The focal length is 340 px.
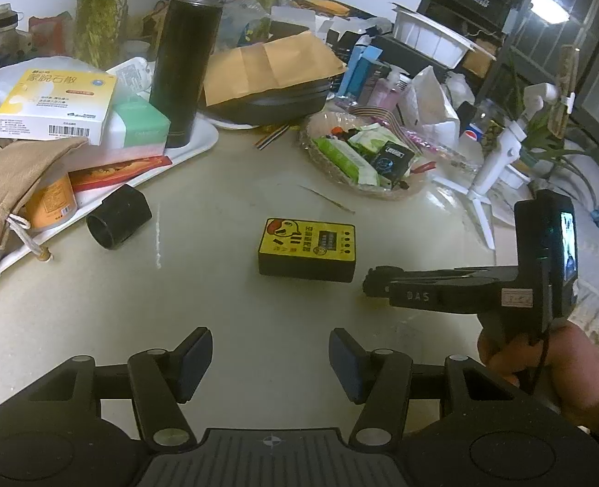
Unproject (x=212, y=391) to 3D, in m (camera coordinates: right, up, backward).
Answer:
(-0.061, -0.106, -0.223)

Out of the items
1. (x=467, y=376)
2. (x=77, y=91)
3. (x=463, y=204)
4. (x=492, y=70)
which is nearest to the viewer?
(x=467, y=376)

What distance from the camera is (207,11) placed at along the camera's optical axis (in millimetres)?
302

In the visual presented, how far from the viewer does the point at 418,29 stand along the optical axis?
72.9cm

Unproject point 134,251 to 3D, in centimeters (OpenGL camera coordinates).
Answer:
(-14.8, -0.6, -28.3)

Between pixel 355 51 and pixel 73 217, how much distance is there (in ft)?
2.238

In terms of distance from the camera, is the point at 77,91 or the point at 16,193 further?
the point at 77,91

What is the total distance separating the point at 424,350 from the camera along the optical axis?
0.321m

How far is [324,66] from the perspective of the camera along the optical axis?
1.450 ft

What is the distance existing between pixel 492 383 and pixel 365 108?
0.637 metres

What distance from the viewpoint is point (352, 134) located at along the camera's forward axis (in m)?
0.571

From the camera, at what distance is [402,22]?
2.486 feet

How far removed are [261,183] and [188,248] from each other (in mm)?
148

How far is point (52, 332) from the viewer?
20.1 cm

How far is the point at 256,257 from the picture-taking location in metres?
0.330

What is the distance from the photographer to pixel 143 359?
0.093 metres

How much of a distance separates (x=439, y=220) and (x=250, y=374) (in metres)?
0.407

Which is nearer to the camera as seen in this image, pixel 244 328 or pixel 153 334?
pixel 153 334

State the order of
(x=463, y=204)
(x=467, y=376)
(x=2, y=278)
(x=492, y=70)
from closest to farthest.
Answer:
(x=467, y=376) → (x=2, y=278) → (x=463, y=204) → (x=492, y=70)

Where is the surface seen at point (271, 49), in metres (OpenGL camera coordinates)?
(-0.038, 0.299, -0.465)

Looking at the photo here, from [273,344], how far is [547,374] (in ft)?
0.723

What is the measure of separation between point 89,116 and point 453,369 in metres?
0.317

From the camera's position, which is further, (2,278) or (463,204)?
(463,204)
